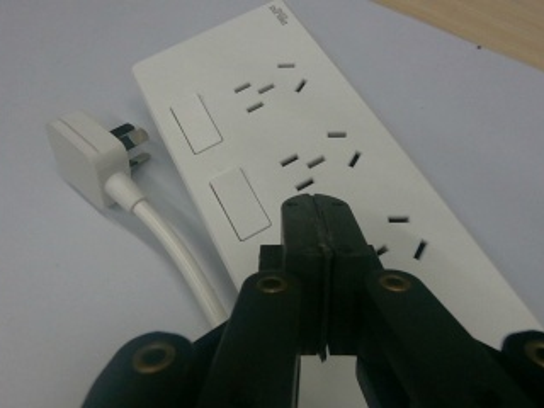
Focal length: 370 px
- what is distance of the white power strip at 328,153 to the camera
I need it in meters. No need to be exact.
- The estimated depth of the white power strip at 328,153 from the camera is 0.15 m.
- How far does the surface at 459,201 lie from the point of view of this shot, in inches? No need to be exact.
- In camera coordinates, the surface at 459,201 has a depth of 6 in.
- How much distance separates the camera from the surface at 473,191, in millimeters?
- From the lens, the surface at 473,191 is about 165 mm away.
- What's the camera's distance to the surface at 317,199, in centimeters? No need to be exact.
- Looking through the camera, the surface at 317,199 is about 10 cm away.
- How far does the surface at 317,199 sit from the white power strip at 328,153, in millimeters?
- The white power strip at 328,153 and the surface at 317,199 are 56 mm apart.
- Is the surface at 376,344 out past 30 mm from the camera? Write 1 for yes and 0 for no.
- 1
